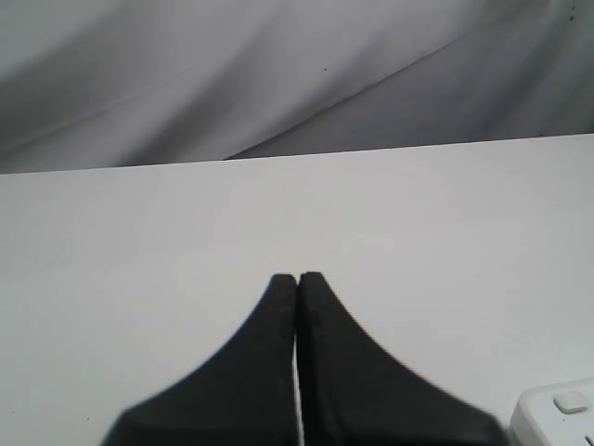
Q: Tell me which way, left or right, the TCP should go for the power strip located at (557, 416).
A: right
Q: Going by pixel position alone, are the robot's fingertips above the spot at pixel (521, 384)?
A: yes
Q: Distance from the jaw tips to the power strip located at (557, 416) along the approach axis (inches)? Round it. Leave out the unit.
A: 4
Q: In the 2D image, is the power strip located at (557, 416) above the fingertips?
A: no
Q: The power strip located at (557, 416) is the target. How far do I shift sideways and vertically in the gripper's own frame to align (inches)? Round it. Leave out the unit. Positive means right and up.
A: [6, -5]
